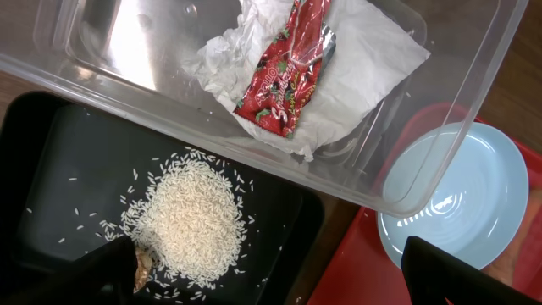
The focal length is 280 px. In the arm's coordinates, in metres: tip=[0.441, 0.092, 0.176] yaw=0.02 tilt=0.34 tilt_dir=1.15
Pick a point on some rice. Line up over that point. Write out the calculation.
Rice: at (190, 224)
Where the gripper would land: (243, 159)
Gap right in the image ≈ -0.053 m
Gap up in the image ≈ -0.066 m
Image right, in the arm's axes = (cos(yaw), sin(yaw)) = (cos(0.02), sin(0.02)) = (1.000, 0.020)
Image up, in the arm's axes = (-sin(yaw), cos(yaw)) = (-0.020, 1.000)
Move = gap right × image right + gap up × image up = -0.053 × (1.000, 0.020) + (-0.066) × (-0.020, 1.000) = (-0.052, -0.067) m
Goal = tip + move = (0.441, 0.092) + (-0.052, -0.067) = (0.389, 0.025) m
Length of the move = √((-0.052)² + (-0.067)²) = 0.085 m
Lined up before the move (within 0.02 m)? 0.085 ≥ 0.02, so no
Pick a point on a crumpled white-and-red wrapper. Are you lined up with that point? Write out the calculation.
Crumpled white-and-red wrapper: at (288, 71)
Where the gripper would land: (243, 159)
Gap right in the image ≈ 0.038 m
Gap up in the image ≈ 0.081 m
Image right, in the arm's axes = (cos(yaw), sin(yaw)) = (cos(0.02), sin(0.02)) = (1.000, 0.020)
Image up, in the arm's axes = (-sin(yaw), cos(yaw)) = (-0.020, 1.000)
Move = gap right × image right + gap up × image up = 0.038 × (1.000, 0.020) + 0.081 × (-0.020, 1.000) = (0.036, 0.082) m
Goal = tip + move = (0.441, 0.092) + (0.036, 0.082) = (0.477, 0.174) m
Length of the move = √(0.036² + 0.082²) = 0.090 m
Lined up (within 0.02 m)? 0.090 ≥ 0.02, so no
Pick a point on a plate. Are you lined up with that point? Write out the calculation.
Plate: at (457, 195)
Where the gripper would land: (243, 159)
Gap right in the image ≈ 0.250 m
Gap up in the image ≈ -0.047 m
Image right, in the arm's axes = (cos(yaw), sin(yaw)) = (cos(0.02), sin(0.02)) = (1.000, 0.020)
Image up, in the arm's axes = (-sin(yaw), cos(yaw)) = (-0.020, 1.000)
Move = gap right × image right + gap up × image up = 0.250 × (1.000, 0.020) + (-0.047) × (-0.020, 1.000) = (0.251, -0.042) m
Goal = tip + move = (0.441, 0.092) + (0.251, -0.042) = (0.692, 0.050) m
Length of the move = √(0.251² + (-0.042)²) = 0.254 m
Lined up (within 0.02 m)? 0.254 ≥ 0.02, so no
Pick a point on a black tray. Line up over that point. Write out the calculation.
Black tray: at (51, 170)
Where the gripper would land: (243, 159)
Gap right in the image ≈ -0.177 m
Gap up in the image ≈ -0.008 m
Image right, in the arm's axes = (cos(yaw), sin(yaw)) = (cos(0.02), sin(0.02)) = (1.000, 0.020)
Image up, in the arm's axes = (-sin(yaw), cos(yaw)) = (-0.020, 1.000)
Move = gap right × image right + gap up × image up = -0.177 × (1.000, 0.020) + (-0.008) × (-0.020, 1.000) = (-0.177, -0.012) m
Goal = tip + move = (0.441, 0.092) + (-0.177, -0.012) = (0.264, 0.080) m
Length of the move = √((-0.177)² + (-0.012)²) = 0.177 m
Lined up before the move (within 0.02 m)? 0.177 ≥ 0.02, so no
